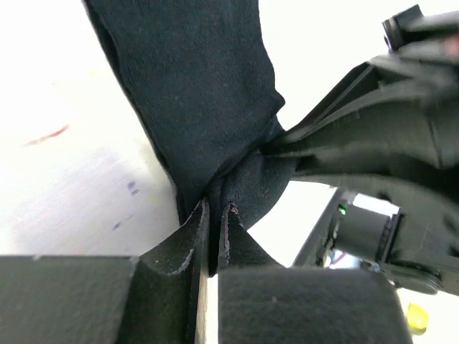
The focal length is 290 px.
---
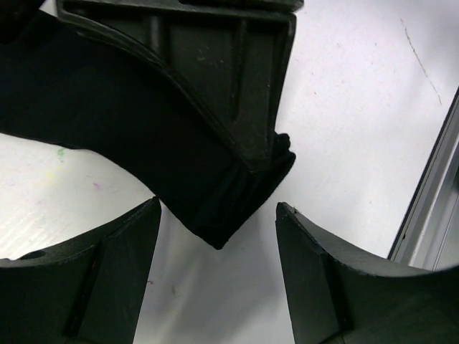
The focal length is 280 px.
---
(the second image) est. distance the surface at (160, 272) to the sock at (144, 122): 0.09 meters
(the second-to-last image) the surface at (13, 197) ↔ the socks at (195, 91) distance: 0.08 meters
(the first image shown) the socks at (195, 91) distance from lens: 0.13 meters
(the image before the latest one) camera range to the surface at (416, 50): 0.10 meters
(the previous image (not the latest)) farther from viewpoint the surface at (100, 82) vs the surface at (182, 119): The surface at (182, 119)
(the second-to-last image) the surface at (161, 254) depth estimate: 0.08 meters
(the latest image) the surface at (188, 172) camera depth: 0.18 meters
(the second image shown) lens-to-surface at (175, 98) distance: 0.19 meters
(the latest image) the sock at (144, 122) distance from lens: 0.18 meters
